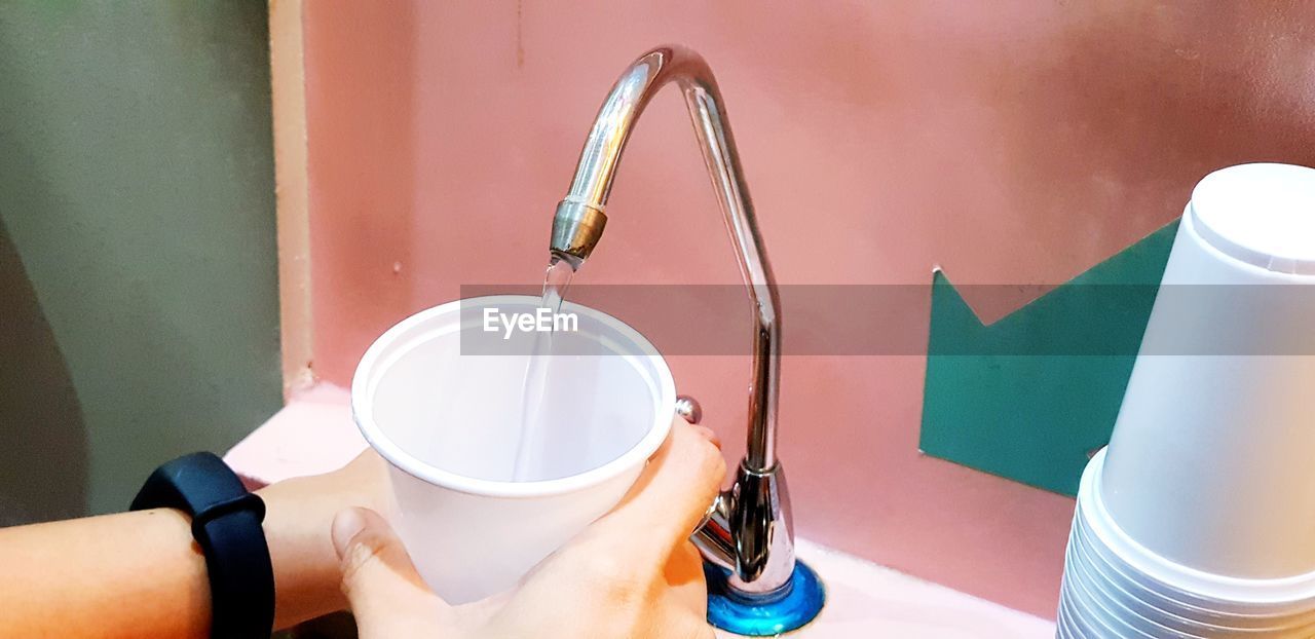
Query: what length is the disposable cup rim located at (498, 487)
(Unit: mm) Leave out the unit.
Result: 75
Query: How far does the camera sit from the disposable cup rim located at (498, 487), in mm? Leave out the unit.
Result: 318
